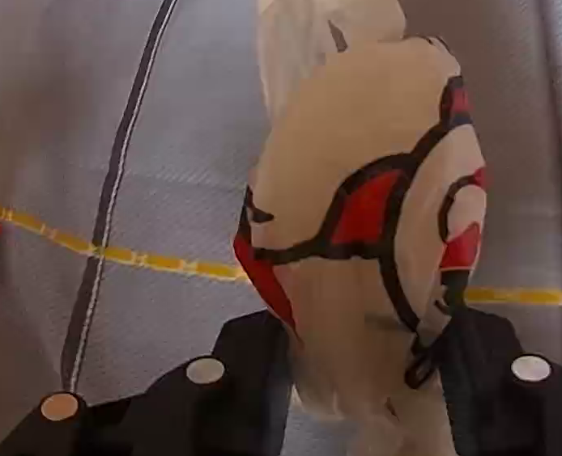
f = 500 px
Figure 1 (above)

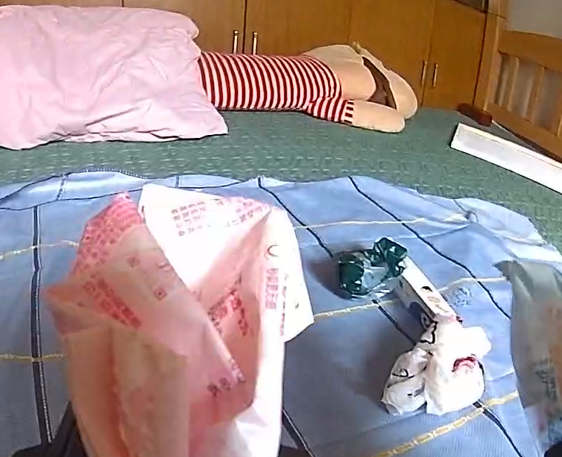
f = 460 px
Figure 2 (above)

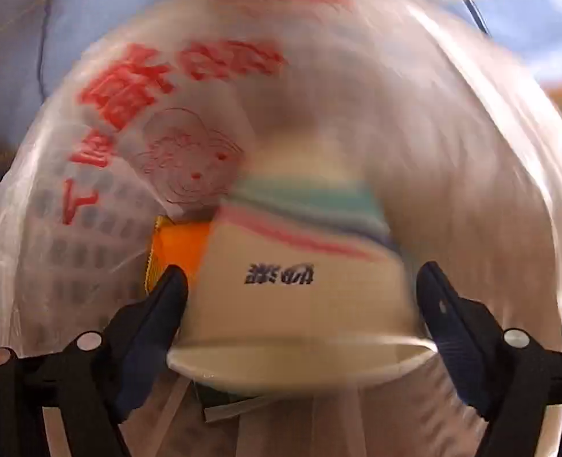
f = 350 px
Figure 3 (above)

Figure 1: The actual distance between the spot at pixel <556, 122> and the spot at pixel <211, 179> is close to 0.122 m.
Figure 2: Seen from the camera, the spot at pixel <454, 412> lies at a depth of 0.343 m.
